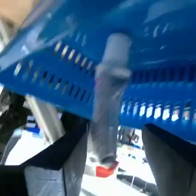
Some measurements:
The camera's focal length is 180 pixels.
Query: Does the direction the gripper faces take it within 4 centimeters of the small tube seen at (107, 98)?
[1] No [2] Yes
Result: 2
